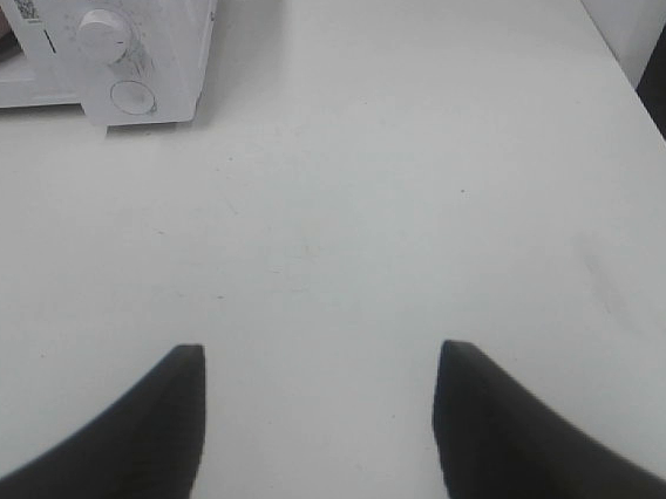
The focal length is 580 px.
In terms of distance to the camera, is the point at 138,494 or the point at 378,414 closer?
the point at 138,494

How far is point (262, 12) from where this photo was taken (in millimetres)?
656

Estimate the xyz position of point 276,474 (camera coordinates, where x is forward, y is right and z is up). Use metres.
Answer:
(0.346, -0.033, -0.131)

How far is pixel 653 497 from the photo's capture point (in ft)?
0.226

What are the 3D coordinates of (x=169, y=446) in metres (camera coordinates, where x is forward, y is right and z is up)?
(0.093, -0.026, -0.031)

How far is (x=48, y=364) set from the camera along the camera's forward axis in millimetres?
395

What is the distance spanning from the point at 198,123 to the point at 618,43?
414 mm

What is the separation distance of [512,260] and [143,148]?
13.02 inches

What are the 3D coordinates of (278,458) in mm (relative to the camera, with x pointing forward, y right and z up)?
(352, -32, -124)

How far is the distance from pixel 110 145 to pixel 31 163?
0.229 feet

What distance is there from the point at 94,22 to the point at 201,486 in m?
0.326

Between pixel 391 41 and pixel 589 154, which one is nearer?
pixel 589 154

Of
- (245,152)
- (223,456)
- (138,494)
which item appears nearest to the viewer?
(138,494)

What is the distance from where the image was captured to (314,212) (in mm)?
468

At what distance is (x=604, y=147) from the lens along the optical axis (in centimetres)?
50.2

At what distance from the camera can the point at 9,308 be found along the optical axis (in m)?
0.424

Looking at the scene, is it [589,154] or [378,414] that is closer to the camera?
[378,414]

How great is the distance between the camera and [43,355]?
1.311 ft

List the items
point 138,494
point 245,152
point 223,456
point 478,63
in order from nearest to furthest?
point 138,494 < point 223,456 < point 245,152 < point 478,63

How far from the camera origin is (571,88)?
552mm

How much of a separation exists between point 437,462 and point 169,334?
7.65 inches

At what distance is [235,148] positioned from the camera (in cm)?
51.9

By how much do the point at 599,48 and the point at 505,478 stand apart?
605mm
